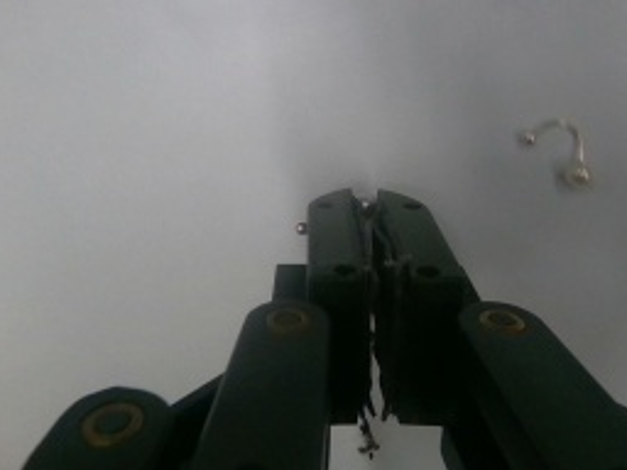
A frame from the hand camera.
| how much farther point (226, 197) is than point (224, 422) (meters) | 0.061 |
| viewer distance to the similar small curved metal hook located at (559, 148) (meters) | 0.110 |
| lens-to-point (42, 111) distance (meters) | 0.106 |
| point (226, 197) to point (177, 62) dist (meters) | 0.029 |
